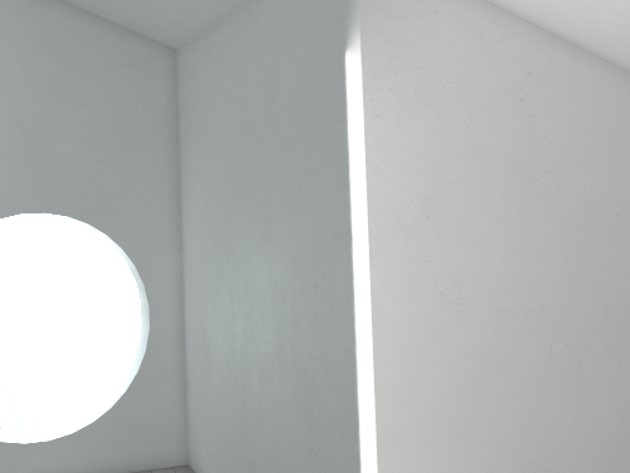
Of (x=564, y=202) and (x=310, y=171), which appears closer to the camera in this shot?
(x=564, y=202)

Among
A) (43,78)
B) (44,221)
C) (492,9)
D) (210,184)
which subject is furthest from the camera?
(44,221)

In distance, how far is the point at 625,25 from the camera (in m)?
3.81

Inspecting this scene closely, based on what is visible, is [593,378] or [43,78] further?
[43,78]

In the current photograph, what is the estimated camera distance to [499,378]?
13.5 ft

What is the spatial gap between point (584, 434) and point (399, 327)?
877 mm

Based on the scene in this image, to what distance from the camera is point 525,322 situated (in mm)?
4155

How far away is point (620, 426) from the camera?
169 inches

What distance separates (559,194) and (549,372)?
0.67 m

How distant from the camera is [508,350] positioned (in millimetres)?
4136

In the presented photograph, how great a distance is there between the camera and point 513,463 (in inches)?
164

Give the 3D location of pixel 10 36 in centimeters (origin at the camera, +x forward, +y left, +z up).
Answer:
(677, 184, 121)

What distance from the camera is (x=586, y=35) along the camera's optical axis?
4.06 meters

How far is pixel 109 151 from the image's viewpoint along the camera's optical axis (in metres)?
6.98

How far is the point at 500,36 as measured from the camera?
409cm

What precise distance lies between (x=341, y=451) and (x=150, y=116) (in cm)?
333

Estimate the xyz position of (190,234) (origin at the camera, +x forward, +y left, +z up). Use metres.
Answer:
(6.88, 0.76, 0.02)

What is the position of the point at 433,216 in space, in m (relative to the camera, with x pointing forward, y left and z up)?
(4.03, -0.43, 0.07)

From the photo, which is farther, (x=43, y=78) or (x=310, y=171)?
(x=43, y=78)

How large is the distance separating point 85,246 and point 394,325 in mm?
7326

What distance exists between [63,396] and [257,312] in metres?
4.91

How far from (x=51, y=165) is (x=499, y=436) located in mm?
3756

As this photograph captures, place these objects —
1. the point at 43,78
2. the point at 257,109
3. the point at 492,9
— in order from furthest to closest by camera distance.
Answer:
1. the point at 43,78
2. the point at 257,109
3. the point at 492,9
